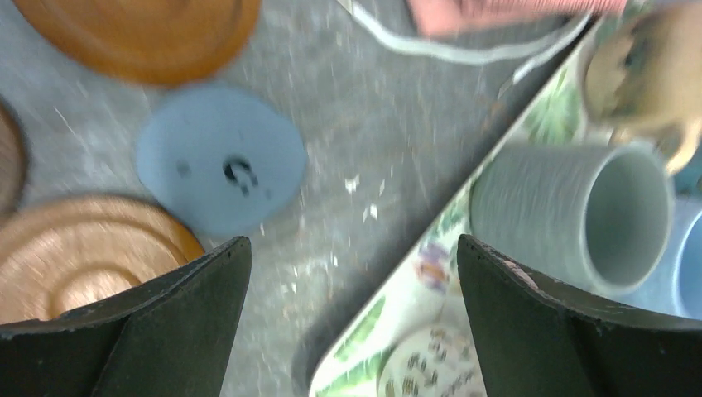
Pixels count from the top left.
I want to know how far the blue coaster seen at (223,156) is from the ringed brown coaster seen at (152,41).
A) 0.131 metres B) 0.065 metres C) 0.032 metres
B
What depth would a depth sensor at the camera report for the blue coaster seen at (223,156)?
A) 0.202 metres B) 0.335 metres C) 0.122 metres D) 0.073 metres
A
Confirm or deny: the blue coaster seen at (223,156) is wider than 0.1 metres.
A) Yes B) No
B
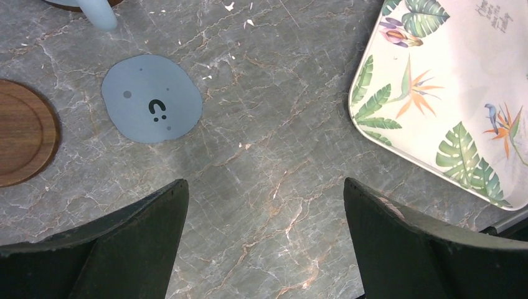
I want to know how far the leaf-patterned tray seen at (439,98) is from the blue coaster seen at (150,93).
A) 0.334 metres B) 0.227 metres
A
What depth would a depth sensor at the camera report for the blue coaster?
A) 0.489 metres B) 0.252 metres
B
